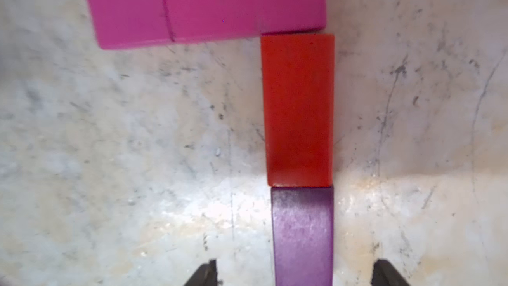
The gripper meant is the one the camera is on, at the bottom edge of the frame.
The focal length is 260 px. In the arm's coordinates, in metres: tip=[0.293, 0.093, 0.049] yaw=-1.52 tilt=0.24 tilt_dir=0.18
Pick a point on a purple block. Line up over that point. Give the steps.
Purple block: at (300, 206)
Spot straight below the gripper: (293, 232)
Offset right in the picture: about 0.003 m
Offset up in the picture: about 0.014 m
Picture right, in the arm's axes = (cos(yaw), sin(yaw)) = (cos(-1.52), sin(-1.52)) = (0.051, -0.999)
Picture up, in the arm's axes = (-sin(yaw), cos(yaw)) = (0.999, 0.051)
Move = offset right * picture right + offset up * picture up = 0.003 * (0.051, -0.999) + 0.014 * (0.999, 0.051) = (0.014, -0.002) m
Target = tip + move = (0.293, 0.093) + (0.014, -0.002) = (0.307, 0.091) m
Distance to move = sqrt(0.014^2 + (-0.002)^2) = 0.014 m
Lined up to begin with (within 0.02 m)? 0.014 < 0.02, so yes
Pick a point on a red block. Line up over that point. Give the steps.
Red block: at (298, 57)
Spot straight below the gripper: (293, 232)
Offset right in the picture: about 0.001 m
Offset up in the picture: about 0.076 m
Picture right, in the arm's axes = (cos(yaw), sin(yaw)) = (cos(-1.52), sin(-1.52)) = (0.051, -0.999)
Picture up, in the arm's axes = (-sin(yaw), cos(yaw)) = (0.999, 0.051)
Move = offset right * picture right + offset up * picture up = 0.001 * (0.051, -0.999) + 0.076 * (0.999, 0.051) = (0.076, 0.003) m
Target = tip + move = (0.293, 0.093) + (0.076, 0.003) = (0.369, 0.096) m
Distance to move = sqrt(0.076^2 + 0.003^2) = 0.076 m
Lined up to begin with (within 0.02 m)? 0.076 >= 0.02, so no
